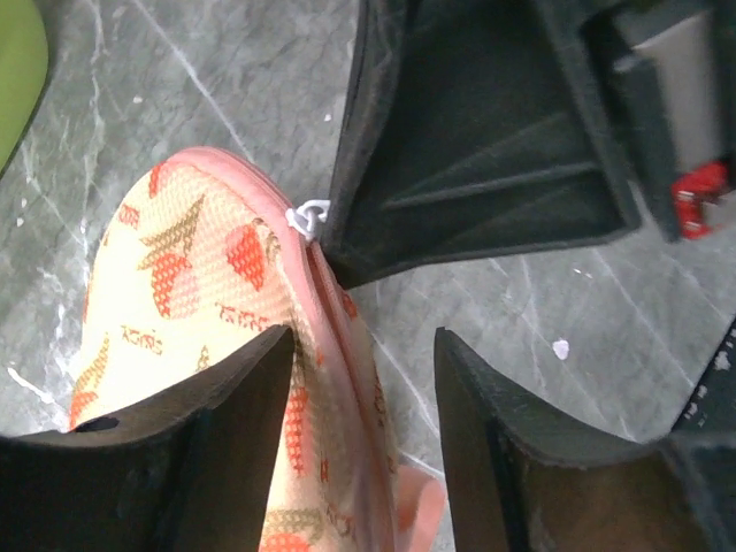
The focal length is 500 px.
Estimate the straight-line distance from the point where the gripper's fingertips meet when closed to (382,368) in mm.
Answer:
121

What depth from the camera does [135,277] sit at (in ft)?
0.563

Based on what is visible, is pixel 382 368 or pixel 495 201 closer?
pixel 495 201

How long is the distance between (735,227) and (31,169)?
0.396m

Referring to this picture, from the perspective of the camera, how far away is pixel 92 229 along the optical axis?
0.276 metres

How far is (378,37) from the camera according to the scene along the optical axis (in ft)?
0.241

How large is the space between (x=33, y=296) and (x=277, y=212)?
212mm

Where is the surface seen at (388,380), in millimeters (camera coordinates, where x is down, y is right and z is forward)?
(56, 11, 265)

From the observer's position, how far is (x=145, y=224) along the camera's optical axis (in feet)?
0.566

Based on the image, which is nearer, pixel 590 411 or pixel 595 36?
pixel 595 36

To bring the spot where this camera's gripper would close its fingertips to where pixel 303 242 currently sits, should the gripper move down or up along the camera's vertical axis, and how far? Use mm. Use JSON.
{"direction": "up", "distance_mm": 27}

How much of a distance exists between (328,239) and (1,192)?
252mm

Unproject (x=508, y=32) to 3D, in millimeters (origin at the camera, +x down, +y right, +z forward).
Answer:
(-39, 23, 79)

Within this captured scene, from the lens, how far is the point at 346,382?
124 millimetres

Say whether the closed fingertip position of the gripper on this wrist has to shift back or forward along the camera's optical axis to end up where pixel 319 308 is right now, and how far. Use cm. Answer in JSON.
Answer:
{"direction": "back", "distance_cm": 2.4}

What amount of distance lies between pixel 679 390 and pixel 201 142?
0.972ft

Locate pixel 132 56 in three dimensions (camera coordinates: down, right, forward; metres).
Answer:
(-0.125, -0.134, 0.286)

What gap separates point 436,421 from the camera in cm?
26.3

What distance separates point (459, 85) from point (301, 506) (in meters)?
0.106

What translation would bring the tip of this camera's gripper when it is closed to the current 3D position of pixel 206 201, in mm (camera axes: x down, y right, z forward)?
(-41, -48, 4)

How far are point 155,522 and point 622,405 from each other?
0.261m

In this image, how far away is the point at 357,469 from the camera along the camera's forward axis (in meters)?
0.119

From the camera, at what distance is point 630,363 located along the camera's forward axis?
0.264 meters

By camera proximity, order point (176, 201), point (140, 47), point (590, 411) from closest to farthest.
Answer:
point (176, 201), point (590, 411), point (140, 47)

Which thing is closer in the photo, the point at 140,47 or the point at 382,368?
the point at 382,368

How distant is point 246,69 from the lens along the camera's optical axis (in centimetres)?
28.4

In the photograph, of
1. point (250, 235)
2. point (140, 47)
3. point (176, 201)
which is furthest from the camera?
point (140, 47)
